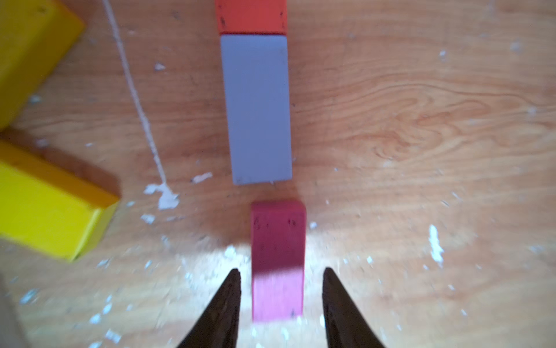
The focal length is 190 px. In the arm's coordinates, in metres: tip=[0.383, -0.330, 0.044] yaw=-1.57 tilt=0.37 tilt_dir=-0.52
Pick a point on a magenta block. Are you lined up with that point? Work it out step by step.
Magenta block: pixel (278, 240)
Spot straight below the gripper: (280, 272)
Gap right in the image ≈ -0.001 m
Gap up in the image ≈ 0.016 m
Image right, in the arm's axes = (cos(yaw), sin(yaw)) = (cos(-1.57), sin(-1.57)) = (0.001, -1.000)
Image up, in the arm's axes = (-sin(yaw), cos(yaw)) = (1.000, 0.001)
Move = gap right × image right + gap up × image up = -0.001 × (0.001, -1.000) + 0.016 × (1.000, 0.001) = (0.016, 0.001) m
New position = tip + move = (0.383, -0.330) + (0.016, 0.001) = (0.399, -0.329) m
Length of the move = √(0.016² + 0.001²) = 0.016 m
Lined up (within 0.02 m)? 0.016 < 0.02, so yes
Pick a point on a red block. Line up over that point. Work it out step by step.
Red block: pixel (251, 15)
Spot straight below the gripper: (280, 272)
Gap right in the image ≈ -0.011 m
Gap up in the image ≈ 0.111 m
Image right, in the arm's axes = (cos(yaw), sin(yaw)) = (cos(-1.57), sin(-1.57)) = (0.001, -1.000)
Image up, in the arm's axes = (-sin(yaw), cos(yaw)) = (1.000, 0.001)
Move = gap right × image right + gap up × image up = -0.011 × (0.001, -1.000) + 0.111 × (1.000, 0.001) = (0.111, 0.011) m
New position = tip + move = (0.383, -0.330) + (0.111, 0.011) = (0.494, -0.319) m
Length of the move = √(0.111² + 0.011²) = 0.112 m
Lined up before moving (within 0.02 m)? 0.112 ≥ 0.02, so no
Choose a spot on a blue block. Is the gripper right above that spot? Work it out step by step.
Blue block: pixel (257, 108)
Spot straight below the gripper: (280, 272)
Gap right in the image ≈ -0.010 m
Gap up in the image ≈ 0.076 m
Image right, in the arm's axes = (cos(yaw), sin(yaw)) = (cos(-1.57), sin(-1.57)) = (0.001, -1.000)
Image up, in the arm's axes = (-sin(yaw), cos(yaw)) = (1.000, 0.001)
Move = gap right × image right + gap up × image up = -0.010 × (0.001, -1.000) + 0.076 × (1.000, 0.001) = (0.076, 0.010) m
New position = tip + move = (0.383, -0.330) + (0.076, 0.010) = (0.459, -0.320) m
Length of the move = √(0.076² + 0.010²) = 0.077 m
Lined up (within 0.02 m)? 0.077 ≥ 0.02, so no
